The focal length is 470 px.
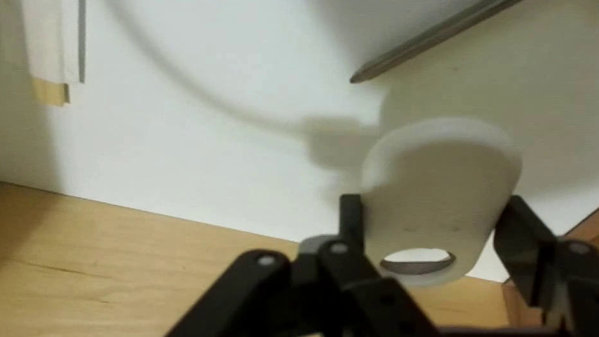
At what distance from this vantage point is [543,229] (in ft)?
0.43

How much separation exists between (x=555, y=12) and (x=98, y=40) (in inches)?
6.61

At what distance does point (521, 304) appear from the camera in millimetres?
296

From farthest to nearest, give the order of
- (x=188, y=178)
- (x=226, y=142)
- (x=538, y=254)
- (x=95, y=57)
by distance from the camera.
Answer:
(x=188, y=178), (x=226, y=142), (x=95, y=57), (x=538, y=254)

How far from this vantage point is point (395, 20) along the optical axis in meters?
0.17

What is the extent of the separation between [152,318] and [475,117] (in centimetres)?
18.2

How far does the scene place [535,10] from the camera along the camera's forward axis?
158mm

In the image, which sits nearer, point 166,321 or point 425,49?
point 425,49

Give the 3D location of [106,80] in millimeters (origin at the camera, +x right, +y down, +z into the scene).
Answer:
(-79, -36, 201)

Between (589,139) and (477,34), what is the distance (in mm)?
84

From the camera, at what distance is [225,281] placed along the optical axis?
0.362ft

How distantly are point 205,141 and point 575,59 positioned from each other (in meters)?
0.16

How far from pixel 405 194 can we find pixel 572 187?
138mm

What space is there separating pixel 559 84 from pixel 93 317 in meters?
0.23

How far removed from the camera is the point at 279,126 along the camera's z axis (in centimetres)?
21.2

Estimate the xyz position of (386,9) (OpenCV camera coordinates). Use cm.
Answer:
(3.1, -5.6, 16.3)

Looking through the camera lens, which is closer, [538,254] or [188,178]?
[538,254]

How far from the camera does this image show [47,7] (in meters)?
0.18

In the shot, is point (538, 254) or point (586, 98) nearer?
point (538, 254)

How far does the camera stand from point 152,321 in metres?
0.24

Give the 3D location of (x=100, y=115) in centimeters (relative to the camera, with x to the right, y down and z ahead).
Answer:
(-8.8, -2.4, 21.8)

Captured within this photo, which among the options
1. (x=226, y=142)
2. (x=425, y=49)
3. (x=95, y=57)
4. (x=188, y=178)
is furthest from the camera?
(x=188, y=178)

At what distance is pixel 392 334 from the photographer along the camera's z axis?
3.31 inches
